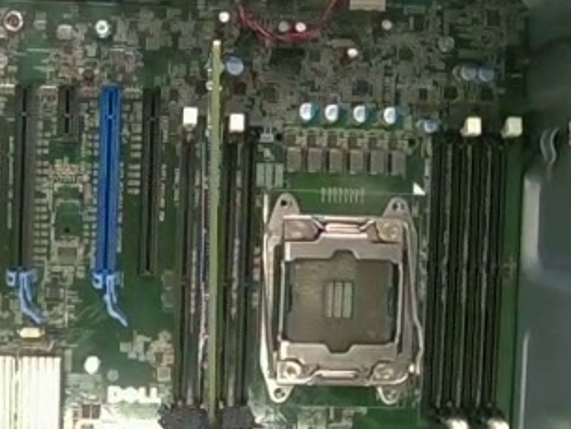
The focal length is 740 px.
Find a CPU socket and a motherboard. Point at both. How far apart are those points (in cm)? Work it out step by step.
CPU socket: pixel (339, 274), depth ≈ 36.2 cm
Motherboard: pixel (152, 208), depth ≈ 35.9 cm
Difference across the image ≈ 9.7 cm
Depth difference = 36.2 − 35.9 = 0.3 cm
Total distance = √(difference across the image² + depth difference²) = √(9.7² + 0.3²) = 9.7 cm
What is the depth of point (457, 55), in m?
0.366
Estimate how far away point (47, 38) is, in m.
0.360
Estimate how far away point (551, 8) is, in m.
0.323
